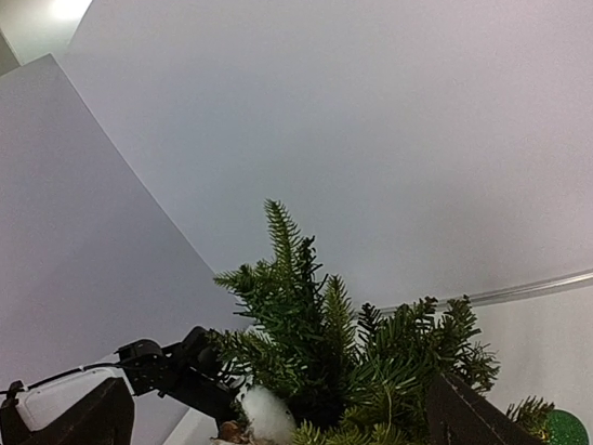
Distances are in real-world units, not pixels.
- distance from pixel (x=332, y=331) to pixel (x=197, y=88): 586 mm.
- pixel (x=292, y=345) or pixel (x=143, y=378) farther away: Pixel (x=143, y=378).
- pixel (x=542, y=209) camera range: 495 mm.
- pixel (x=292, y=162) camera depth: 674 mm.
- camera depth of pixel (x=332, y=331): 235 mm.
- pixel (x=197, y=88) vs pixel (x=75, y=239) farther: Pixel (x=75, y=239).
